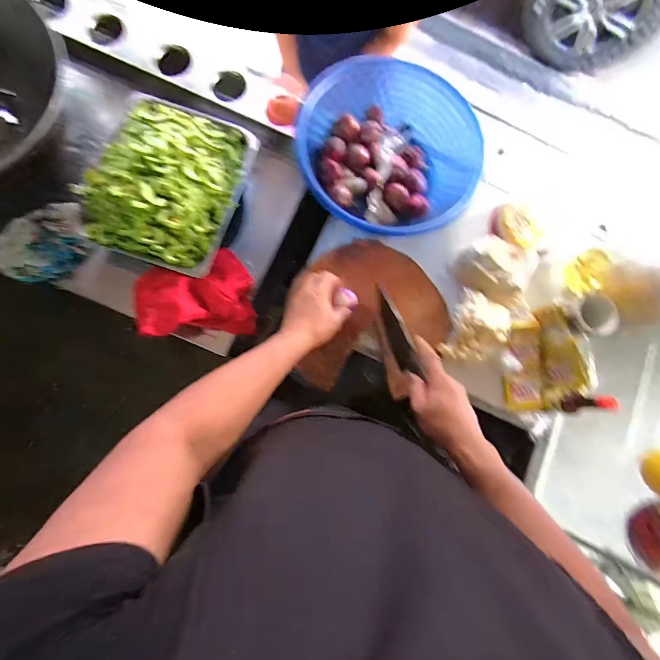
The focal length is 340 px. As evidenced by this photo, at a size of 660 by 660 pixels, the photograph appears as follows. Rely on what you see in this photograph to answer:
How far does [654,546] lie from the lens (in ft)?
1.652

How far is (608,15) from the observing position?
1.824 metres

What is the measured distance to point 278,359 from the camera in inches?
19.09

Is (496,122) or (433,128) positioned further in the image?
(496,122)

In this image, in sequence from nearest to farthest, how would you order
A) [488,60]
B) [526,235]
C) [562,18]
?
[526,235] → [562,18] → [488,60]

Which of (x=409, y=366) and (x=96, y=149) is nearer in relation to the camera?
(x=409, y=366)

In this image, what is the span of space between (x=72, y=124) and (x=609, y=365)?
1.322 meters

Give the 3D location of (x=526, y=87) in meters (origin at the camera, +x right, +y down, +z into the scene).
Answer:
(1.203, -1.486, 2.105)

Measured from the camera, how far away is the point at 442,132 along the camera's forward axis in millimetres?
713

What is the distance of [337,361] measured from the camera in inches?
26.66

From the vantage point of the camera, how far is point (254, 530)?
0.244 metres

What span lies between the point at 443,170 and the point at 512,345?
393mm

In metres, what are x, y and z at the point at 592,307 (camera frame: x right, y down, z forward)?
(0.519, -0.044, 0.677)

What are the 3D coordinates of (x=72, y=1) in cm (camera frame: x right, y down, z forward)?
(-54.3, -69.3, 72.4)

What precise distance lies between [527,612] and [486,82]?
2.855 meters

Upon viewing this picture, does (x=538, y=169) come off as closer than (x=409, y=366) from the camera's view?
No

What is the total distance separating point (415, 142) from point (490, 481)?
67.6 centimetres

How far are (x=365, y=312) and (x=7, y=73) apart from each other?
851mm

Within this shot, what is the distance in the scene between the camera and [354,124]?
0.695 m

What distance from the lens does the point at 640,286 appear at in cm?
71.3

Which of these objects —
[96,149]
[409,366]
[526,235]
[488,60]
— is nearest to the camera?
[409,366]

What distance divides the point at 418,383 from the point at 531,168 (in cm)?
206.3

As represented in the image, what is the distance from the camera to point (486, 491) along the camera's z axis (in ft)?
1.373
